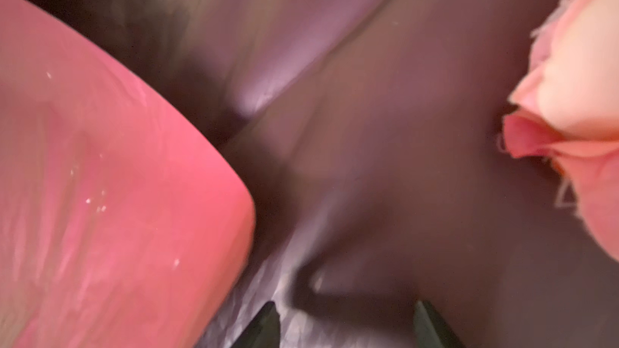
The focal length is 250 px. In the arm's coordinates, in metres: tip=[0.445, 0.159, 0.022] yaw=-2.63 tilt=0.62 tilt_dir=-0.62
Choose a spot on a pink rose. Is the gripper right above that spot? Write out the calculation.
Pink rose: pixel (608, 94)
Spot straight below the gripper: (351, 304)
Error right in the picture ≈ 0.069 m
Error up in the picture ≈ 0.062 m
Picture right, in the arm's axes = (cos(yaw), sin(yaw)) = (cos(-2.63), sin(-2.63)) = (-0.872, -0.490)
Picture up, in the arm's axes = (-sin(yaw), cos(yaw)) = (0.490, -0.872)
Move = error right * picture right + error up * picture up = 0.069 * (-0.872, -0.490) + 0.062 * (0.490, -0.872) = (-0.030, -0.088) m
Target = tip + move = (0.445, 0.159) + (-0.030, -0.088) = (0.415, 0.071) m
Length of the move = sqrt((-0.030)^2 + (-0.088)^2) = 0.093 m
Lined up (within 0.02 m)? 0.093 >= 0.02, so no
